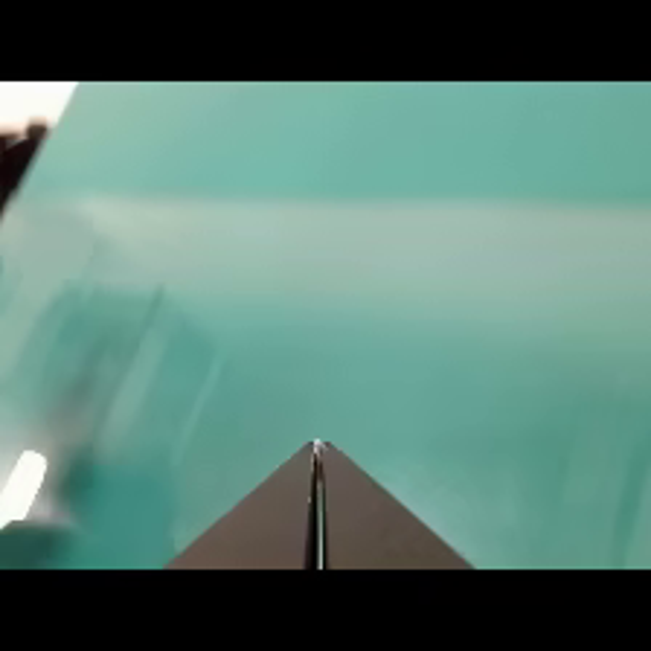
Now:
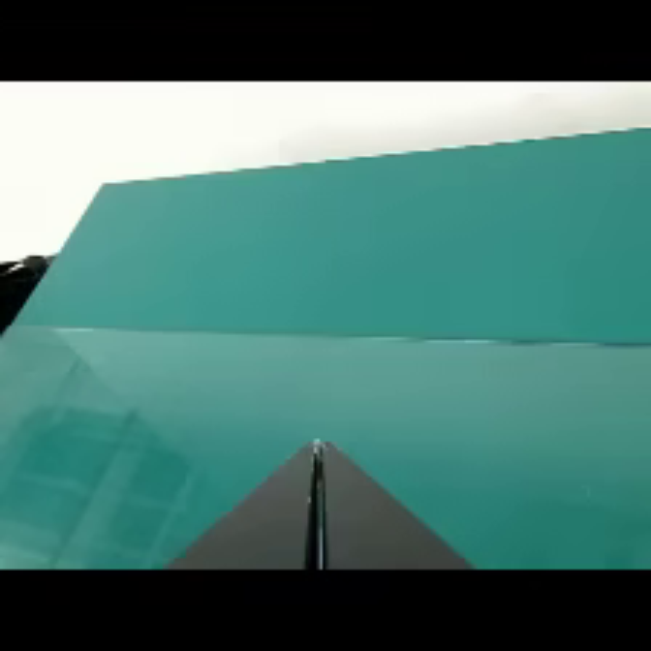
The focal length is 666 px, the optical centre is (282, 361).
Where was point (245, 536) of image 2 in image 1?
on the gripper
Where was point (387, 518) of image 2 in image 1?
on the gripper
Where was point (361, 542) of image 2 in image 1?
on the gripper
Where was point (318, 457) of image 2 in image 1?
on the gripper
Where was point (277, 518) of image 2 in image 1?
on the gripper
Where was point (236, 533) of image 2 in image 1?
on the gripper
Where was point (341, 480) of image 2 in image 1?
on the gripper
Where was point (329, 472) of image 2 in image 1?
on the gripper
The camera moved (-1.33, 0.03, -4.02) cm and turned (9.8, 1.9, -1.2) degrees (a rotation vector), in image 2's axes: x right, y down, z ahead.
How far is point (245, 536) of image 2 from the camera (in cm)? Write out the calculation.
In image 1: it moves with the camera, so can't triangulate
Depth ≈ 11.5 cm
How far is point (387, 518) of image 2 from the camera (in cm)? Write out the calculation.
In image 1: it moves with the camera, so can't triangulate
Depth ≈ 12.3 cm
